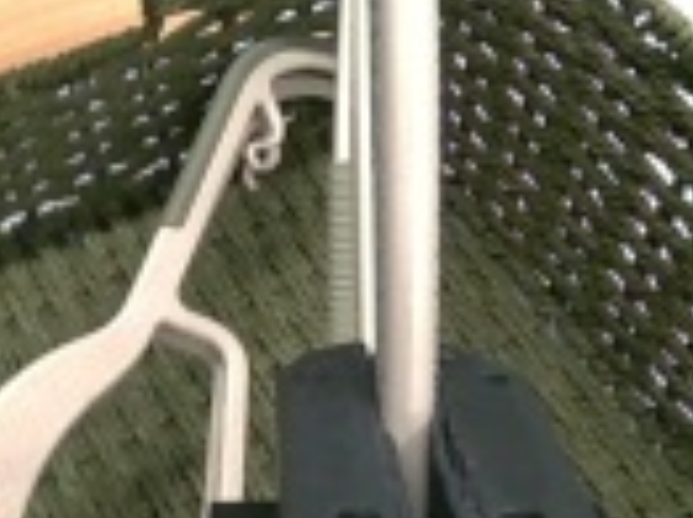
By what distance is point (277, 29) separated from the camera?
371 mm

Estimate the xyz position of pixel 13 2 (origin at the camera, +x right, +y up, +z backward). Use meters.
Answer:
(-0.139, 0.106, -0.482)

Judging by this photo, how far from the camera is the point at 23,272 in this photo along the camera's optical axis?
1.173ft

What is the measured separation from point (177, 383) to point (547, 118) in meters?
0.131

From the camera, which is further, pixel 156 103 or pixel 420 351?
pixel 156 103

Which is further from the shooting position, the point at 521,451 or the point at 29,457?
the point at 29,457

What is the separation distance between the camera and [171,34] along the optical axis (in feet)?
1.138

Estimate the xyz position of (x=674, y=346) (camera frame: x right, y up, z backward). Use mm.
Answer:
(88, -24, -317)

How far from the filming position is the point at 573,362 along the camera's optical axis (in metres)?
0.355

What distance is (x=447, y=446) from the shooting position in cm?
9.2

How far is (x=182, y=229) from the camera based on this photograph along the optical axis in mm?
299

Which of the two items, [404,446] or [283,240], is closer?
[404,446]

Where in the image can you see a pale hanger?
[399,87]

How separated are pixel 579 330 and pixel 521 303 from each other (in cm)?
2.2

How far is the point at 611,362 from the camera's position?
345 millimetres

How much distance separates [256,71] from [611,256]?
117 mm

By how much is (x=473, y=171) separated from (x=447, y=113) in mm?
20

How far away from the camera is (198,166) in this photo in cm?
31.2
